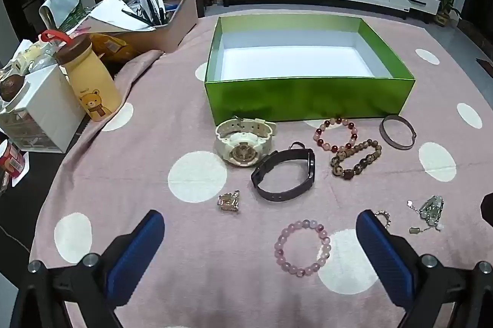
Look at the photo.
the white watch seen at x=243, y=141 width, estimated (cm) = 6.3
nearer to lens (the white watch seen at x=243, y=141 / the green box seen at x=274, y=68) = white watch
